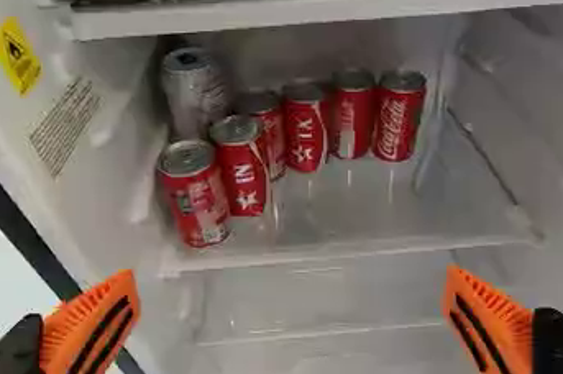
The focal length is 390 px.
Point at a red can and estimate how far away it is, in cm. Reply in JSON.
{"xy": [401, 94], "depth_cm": 43.4}
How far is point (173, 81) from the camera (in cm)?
38.1
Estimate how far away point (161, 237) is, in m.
0.40
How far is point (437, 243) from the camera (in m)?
0.41
